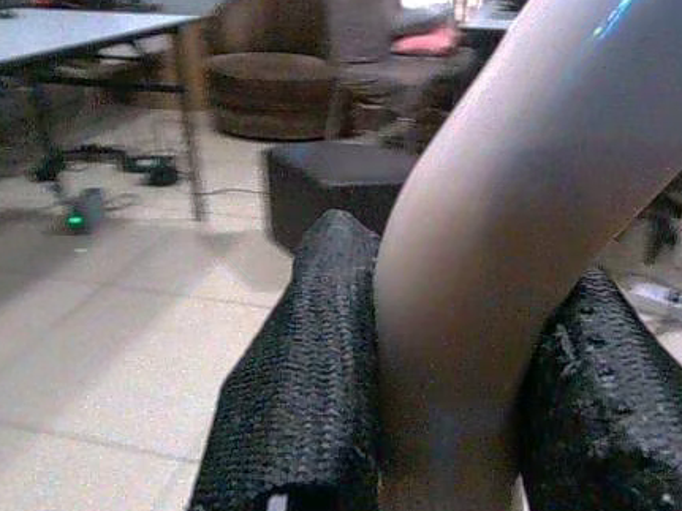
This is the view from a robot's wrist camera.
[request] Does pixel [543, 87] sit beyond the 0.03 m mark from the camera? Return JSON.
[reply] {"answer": true}
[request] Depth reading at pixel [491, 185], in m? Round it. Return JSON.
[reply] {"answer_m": 0.06}
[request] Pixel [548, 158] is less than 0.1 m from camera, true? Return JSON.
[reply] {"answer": true}
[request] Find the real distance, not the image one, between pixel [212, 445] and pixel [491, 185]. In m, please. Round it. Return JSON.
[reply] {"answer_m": 0.04}
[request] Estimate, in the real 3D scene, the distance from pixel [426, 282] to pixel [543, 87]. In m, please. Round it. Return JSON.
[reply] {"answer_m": 0.02}
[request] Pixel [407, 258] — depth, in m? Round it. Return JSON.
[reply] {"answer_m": 0.07}
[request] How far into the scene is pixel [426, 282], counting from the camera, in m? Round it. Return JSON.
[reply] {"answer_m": 0.07}
